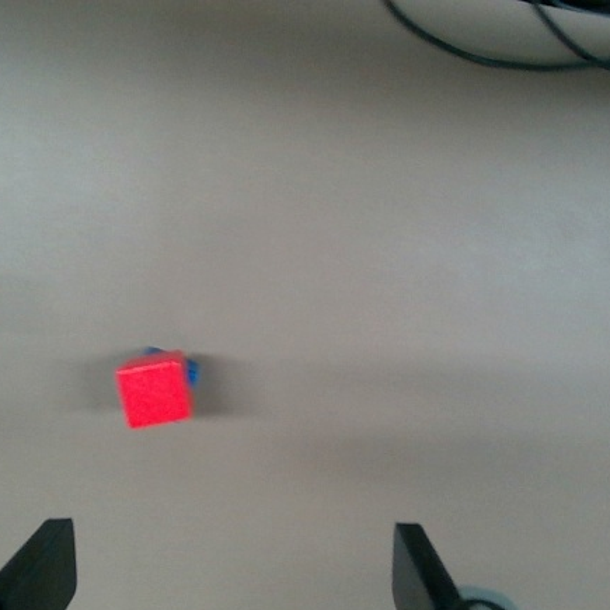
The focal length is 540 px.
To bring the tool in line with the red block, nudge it left.
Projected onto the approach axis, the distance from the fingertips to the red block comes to 26.5 cm.
